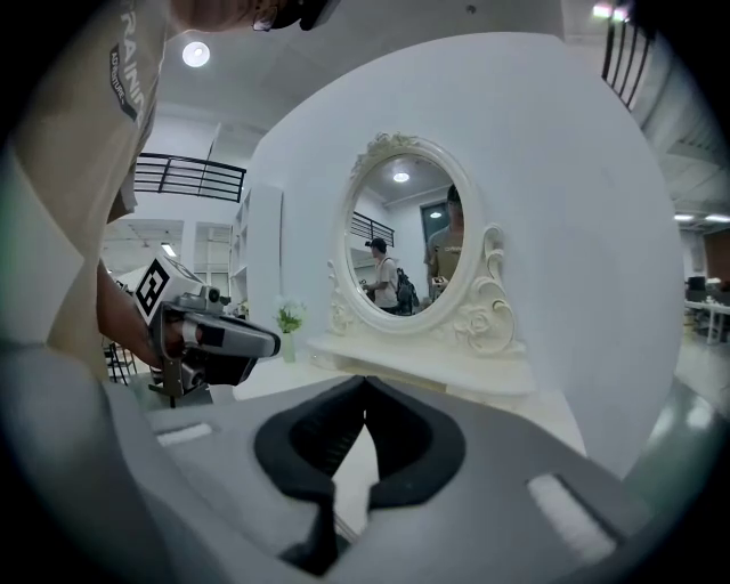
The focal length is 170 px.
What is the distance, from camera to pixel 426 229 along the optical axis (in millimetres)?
504

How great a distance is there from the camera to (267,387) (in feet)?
1.52

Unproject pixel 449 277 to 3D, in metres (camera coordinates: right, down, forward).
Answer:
(0.234, -0.038, 0.455)

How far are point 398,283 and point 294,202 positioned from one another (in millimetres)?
993

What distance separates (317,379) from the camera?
52.7cm

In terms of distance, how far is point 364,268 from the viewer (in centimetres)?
66.8

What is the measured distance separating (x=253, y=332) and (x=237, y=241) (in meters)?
1.68

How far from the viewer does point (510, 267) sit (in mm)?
339

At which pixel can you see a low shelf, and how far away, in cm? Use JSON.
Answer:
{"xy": [434, 359], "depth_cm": 42.1}

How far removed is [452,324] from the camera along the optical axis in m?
0.43

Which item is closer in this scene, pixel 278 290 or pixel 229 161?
pixel 278 290

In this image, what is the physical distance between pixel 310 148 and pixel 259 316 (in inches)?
47.89

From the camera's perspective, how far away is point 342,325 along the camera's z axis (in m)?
0.70

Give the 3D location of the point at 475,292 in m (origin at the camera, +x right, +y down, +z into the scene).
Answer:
(0.272, 0.003, 0.390)

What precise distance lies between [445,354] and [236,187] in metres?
4.17

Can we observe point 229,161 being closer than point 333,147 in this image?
No

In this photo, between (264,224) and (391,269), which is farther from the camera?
(264,224)

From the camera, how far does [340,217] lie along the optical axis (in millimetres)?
691
